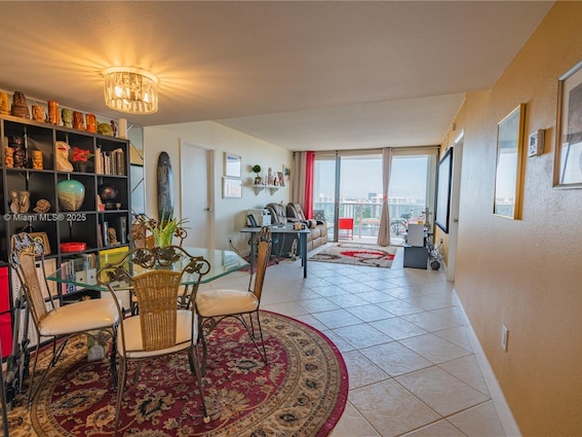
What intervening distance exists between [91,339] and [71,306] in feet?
1.14

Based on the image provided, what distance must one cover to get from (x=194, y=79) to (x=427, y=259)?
15.3 feet

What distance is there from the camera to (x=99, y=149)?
296 cm

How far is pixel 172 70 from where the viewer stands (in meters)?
2.07

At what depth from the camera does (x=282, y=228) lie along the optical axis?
512 centimetres

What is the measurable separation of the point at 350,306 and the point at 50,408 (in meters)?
2.63

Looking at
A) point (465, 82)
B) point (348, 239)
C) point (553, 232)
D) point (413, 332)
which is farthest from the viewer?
point (348, 239)

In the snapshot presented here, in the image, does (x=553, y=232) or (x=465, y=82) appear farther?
(x=465, y=82)

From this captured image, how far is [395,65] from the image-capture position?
200cm

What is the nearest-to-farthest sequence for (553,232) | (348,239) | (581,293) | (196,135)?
(581,293) < (553,232) < (196,135) < (348,239)

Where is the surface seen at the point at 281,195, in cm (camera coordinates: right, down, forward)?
(-25, -58, 779)

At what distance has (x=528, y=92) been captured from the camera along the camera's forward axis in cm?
165

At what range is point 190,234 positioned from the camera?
471 centimetres

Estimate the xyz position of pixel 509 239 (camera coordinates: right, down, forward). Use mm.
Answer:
(1296, 122, 1841)

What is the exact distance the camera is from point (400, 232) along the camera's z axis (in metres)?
8.36

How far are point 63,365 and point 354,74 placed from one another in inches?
115

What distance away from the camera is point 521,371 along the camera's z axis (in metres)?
1.55

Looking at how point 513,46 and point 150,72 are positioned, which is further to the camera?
point 150,72

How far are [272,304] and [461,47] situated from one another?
2800 millimetres

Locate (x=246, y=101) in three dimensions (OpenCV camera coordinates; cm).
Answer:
(-41, -108, 280)

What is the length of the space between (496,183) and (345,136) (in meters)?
4.16

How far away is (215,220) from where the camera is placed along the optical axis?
16.8 ft

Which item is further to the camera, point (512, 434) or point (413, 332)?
point (413, 332)
